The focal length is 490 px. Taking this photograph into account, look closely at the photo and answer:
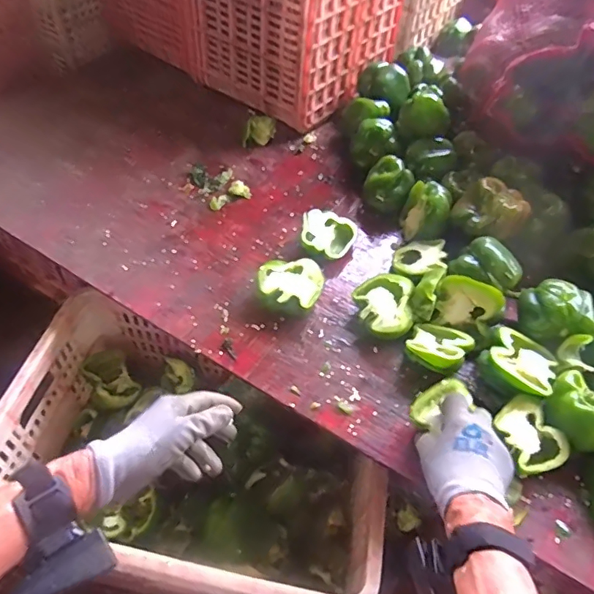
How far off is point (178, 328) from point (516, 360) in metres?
0.43

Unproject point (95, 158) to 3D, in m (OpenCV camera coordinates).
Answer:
(-0.368, -0.253, 0.888)

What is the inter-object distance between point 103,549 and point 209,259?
17.60 inches

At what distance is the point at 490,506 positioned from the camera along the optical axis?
433 millimetres

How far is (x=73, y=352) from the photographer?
0.79 meters

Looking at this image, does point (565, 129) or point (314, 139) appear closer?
point (565, 129)

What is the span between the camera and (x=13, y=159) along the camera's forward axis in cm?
89.0

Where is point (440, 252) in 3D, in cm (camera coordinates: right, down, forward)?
(21.3, -6.7, 73.4)

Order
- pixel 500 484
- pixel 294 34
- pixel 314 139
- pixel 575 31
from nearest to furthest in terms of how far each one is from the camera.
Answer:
pixel 500 484
pixel 575 31
pixel 294 34
pixel 314 139

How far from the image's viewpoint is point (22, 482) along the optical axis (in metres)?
0.37

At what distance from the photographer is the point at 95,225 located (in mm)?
776

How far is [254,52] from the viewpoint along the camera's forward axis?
94.5 centimetres

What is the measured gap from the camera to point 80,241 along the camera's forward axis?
75.5cm

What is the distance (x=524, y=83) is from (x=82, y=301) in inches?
30.39

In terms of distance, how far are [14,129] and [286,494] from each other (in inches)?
33.74

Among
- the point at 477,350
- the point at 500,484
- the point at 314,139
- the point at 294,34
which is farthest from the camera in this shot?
the point at 314,139

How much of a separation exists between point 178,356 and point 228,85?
572mm

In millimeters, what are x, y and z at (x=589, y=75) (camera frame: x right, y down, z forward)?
(427, -323, 718)

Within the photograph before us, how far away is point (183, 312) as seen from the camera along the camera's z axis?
677 mm

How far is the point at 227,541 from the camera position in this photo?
69.3 cm

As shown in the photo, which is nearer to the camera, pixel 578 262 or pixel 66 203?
pixel 578 262

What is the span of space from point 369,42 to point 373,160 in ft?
1.10
